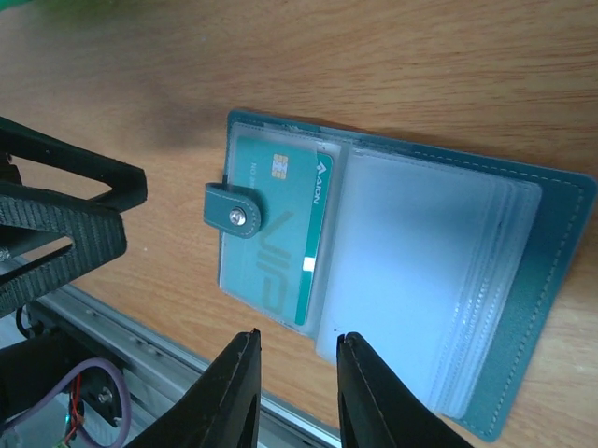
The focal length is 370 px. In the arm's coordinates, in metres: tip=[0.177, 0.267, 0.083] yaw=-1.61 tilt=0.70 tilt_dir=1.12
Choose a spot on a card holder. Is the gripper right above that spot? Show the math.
Card holder: pixel (433, 251)
Where the gripper would land: (396, 283)
Error right in the picture: about 0.013 m
Error up in the picture: about 0.016 m
Picture right, in the arm's axes = (cos(yaw), sin(yaw)) = (cos(-1.61), sin(-1.61)) = (-0.039, -0.999)
Picture up, in the arm's axes = (-sin(yaw), cos(yaw)) = (0.999, -0.039)
Move = error right * picture right + error up * picture up = 0.013 * (-0.039, -0.999) + 0.016 * (0.999, -0.039) = (0.015, -0.014) m
Target = tip + move = (0.177, 0.267) + (0.015, -0.014) = (0.192, 0.253) m
Length of the move = sqrt(0.015^2 + (-0.014)^2) = 0.021 m
Lined up (within 0.02 m)? 0.021 >= 0.02, so no
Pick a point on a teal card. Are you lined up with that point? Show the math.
Teal card: pixel (266, 270)
Where the gripper would land: (396, 283)
Error right in the picture: about -0.068 m
Error up in the picture: about -0.008 m (as if seen from straight overhead; perspective puts the point's pixel above the landing spot)
Picture right, in the arm's axes = (cos(yaw), sin(yaw)) = (cos(-1.61), sin(-1.61)) = (-0.039, -0.999)
Picture up, in the arm's axes = (-sin(yaw), cos(yaw)) = (0.999, -0.039)
Move = error right * picture right + error up * picture up = -0.068 * (-0.039, -0.999) + (-0.008) * (0.999, -0.039) = (-0.005, 0.068) m
Target = tip + move = (0.177, 0.267) + (-0.005, 0.068) = (0.172, 0.335) m
Length of the move = sqrt((-0.005)^2 + 0.068^2) = 0.068 m
Lined up (within 0.02 m)? 0.068 >= 0.02, so no
